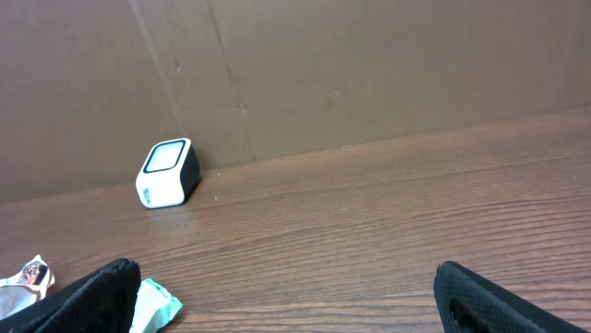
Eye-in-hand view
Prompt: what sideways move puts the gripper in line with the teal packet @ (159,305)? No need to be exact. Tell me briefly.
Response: Approximately 137 mm left.

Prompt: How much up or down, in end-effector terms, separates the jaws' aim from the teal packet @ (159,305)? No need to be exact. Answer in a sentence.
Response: Jog 185 mm down.

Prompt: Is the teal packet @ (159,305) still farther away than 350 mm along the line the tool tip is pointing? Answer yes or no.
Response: no

